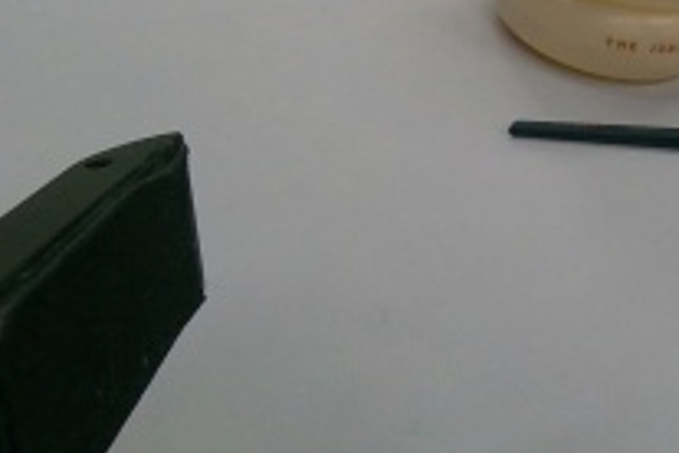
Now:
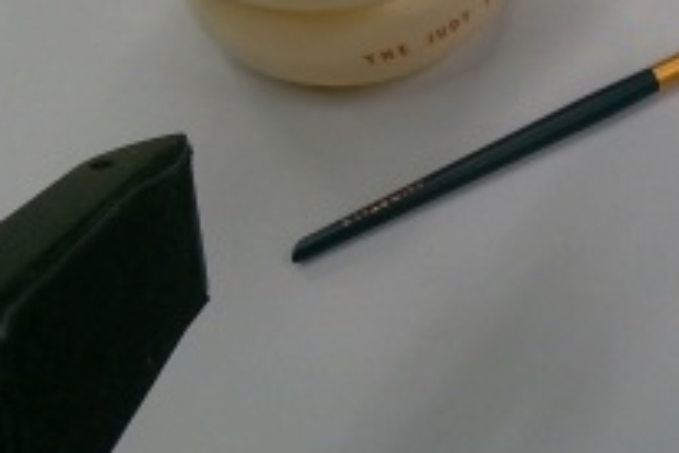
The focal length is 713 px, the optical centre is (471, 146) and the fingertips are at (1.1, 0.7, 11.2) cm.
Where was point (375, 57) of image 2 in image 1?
[613, 42]
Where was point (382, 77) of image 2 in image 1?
[605, 71]
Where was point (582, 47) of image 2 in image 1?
out of view
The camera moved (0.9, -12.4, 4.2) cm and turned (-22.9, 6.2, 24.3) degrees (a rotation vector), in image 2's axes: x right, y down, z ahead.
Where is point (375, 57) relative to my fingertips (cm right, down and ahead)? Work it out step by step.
Match in image 1: (613, 42)
Lens distortion: small
Without the rotation = (613, 42) rotated by (22.9, -6.2, -24.3) degrees = (422, -317)
Parallax in y = -317 − 57 = -374 px
Pixels from centre = -317 − 146 = -463 px
Depth = (focal length × move down − pixels from centre × move ahead) / parallax = (713 × (-12.4) − (-463) × 4.2) / (-374) = (-8841.2 − (-1944.6)) / (-374) = -6896.6 / (-374) = 18.4 cm
Right of the camera = (x − centre x) × depth / focal length = (375 − 471) × 18.4 / 713 = -2.5 cm
Down from the camera = (y − centre y) × depth / focal length = (57 − 146) × 18.4 / 713 = -2.3 cm
Offset = (right, down, depth) − fingertips = (-2.5, -2.3, 18.4) − (1.1, 0.7, 11.2) = (-3.6, -3.0, 7.2) cm
Between the fingers? no
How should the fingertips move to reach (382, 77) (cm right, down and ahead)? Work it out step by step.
Match in image 1: (605, 71)
Lens distortion: small
Without the rotation = (605, 71) rotated by (22.9, -6.2, -24.3) degrees = (427, -277)
Parallax in y = -277 − 77 = -354 px
Pixels from centre = -277 − 146 = -423 px
Depth = (focal length × move down − pixels from centre × move ahead) / parallax = (713 × (-12.4) − (-423) × 4.2) / (-354) = (-8841.2 − (-1776.6)) / (-354) = -7064.6 / (-354) = 20.0 cm
Right of the camera = (x − centre x) × depth / focal length = (382 − 471) × 20.0 / 713 = -2.5 cm
Down from the camera = (y − centre y) × depth / focal length = (77 − 146) × 20.0 / 713 = -1.9 cm
Offset = (right, down, depth) − fingertips = (-2.5, -1.9, 20.0) − (1.1, 0.7, 11.2) = (-3.6, -2.6, 8.8) cm
Between the fingers? no
